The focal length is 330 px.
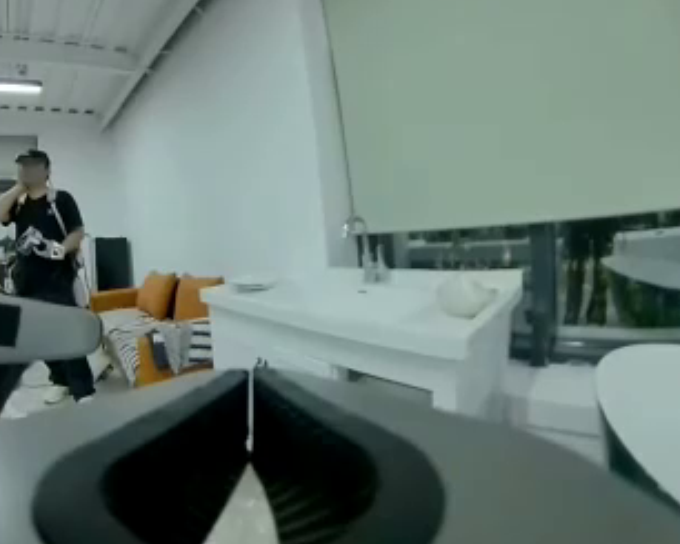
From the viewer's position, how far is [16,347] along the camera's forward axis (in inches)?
4.21

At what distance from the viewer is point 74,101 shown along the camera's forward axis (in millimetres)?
2869

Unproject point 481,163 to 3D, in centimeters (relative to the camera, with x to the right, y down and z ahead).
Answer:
(51.1, -36.3, 114.6)

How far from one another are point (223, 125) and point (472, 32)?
1.44 metres

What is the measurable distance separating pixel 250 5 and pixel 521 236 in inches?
75.96

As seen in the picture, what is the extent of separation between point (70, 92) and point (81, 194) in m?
1.32

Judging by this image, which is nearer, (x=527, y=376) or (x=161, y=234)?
(x=527, y=376)

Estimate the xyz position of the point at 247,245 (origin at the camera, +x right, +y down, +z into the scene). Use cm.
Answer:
(-50.4, -13.9, 180.8)

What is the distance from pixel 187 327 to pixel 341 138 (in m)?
1.17

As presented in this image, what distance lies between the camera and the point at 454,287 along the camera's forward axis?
85.1 centimetres

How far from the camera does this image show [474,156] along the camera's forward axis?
1.16m

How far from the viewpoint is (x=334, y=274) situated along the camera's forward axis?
4.623ft

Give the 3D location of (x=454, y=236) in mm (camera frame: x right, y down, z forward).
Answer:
(640, -183, 1894)

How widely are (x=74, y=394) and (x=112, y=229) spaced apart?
2881mm

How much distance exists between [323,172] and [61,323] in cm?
136.9

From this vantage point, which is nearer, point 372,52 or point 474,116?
point 474,116

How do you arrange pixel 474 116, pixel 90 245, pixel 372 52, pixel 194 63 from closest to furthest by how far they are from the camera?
pixel 474 116, pixel 372 52, pixel 194 63, pixel 90 245

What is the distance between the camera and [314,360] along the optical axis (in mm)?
941

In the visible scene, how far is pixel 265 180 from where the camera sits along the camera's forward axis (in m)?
1.63

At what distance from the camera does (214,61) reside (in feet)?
5.76

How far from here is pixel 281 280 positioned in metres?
1.43

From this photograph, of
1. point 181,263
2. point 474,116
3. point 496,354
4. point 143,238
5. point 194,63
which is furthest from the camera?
point 143,238

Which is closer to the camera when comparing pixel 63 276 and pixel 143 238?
pixel 63 276
